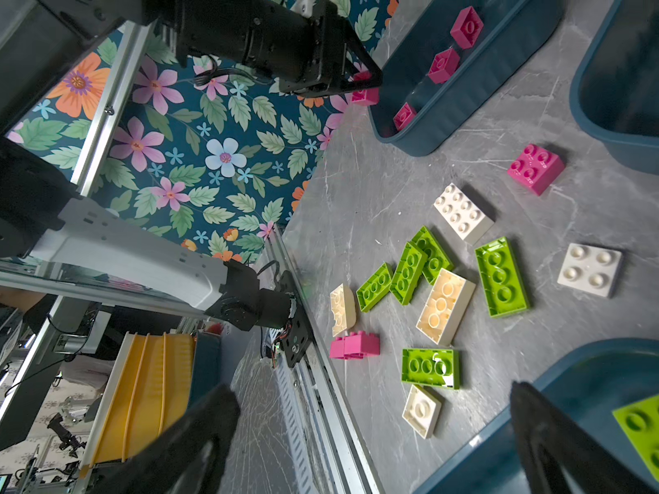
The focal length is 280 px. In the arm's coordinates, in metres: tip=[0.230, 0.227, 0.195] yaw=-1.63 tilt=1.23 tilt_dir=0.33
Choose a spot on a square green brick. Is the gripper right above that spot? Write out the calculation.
Square green brick: pixel (501, 280)
Spot straight below the gripper: (552, 414)
Offset right in the image ≈ -0.004 m
Offset up in the image ≈ 0.097 m
Image right, in the arm's axes = (cos(yaw), sin(yaw)) = (cos(-1.63), sin(-1.63)) = (-0.059, -0.998)
Image up, in the arm's axes = (-sin(yaw), cos(yaw)) = (0.998, -0.059)
Move = offset right * image right + offset up * image up = -0.004 * (-0.059, -0.998) + 0.097 * (0.998, -0.059) = (0.097, -0.002) m
New position = tip + move = (0.230, 0.227) + (0.097, -0.002) = (0.327, 0.225) m
Distance to move = sqrt(0.097^2 + (-0.002)^2) = 0.097 m
Lined up (within 0.02 m)? 0.097 >= 0.02, so no
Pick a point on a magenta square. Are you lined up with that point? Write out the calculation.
Magenta square: pixel (537, 167)
Spot straight below the gripper: (552, 414)
Offset right in the image ≈ 0.058 m, ignoring height (the point only appears left of the landing spot because of the viewpoint)
Offset up in the image ≈ 0.173 m
Image right, in the arm's axes = (cos(yaw), sin(yaw)) = (cos(-1.63), sin(-1.63)) = (-0.059, -0.998)
Image up, in the arm's axes = (-sin(yaw), cos(yaw)) = (0.998, -0.059)
Move = offset right * image right + offset up * image up = 0.058 * (-0.059, -0.998) + 0.173 * (0.998, -0.059) = (0.169, -0.068) m
New position = tip + move = (0.230, 0.227) + (0.169, -0.068) = (0.399, 0.159) m
Distance to move = sqrt(0.169^2 + (-0.068)^2) = 0.182 m
Lined up (within 0.02 m)? 0.182 >= 0.02, so no
